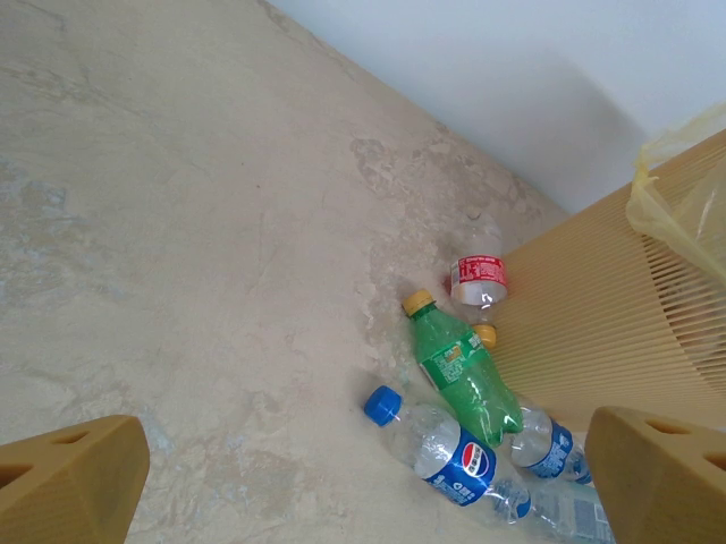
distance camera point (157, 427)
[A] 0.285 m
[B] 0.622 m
A
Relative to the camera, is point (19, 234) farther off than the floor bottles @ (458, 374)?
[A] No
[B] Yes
A
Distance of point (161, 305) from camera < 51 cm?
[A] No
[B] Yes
B
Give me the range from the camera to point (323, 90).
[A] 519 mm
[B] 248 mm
A
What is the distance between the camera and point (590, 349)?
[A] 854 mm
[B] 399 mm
B
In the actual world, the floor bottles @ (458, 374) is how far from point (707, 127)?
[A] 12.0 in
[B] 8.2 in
A
